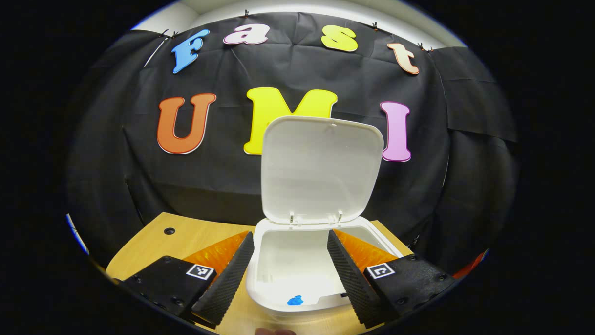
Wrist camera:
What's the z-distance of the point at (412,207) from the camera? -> Its depth is about 629 millimeters.
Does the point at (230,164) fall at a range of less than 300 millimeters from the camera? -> no
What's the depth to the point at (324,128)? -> Roughly 200 millimeters.
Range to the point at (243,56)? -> About 456 millimeters.
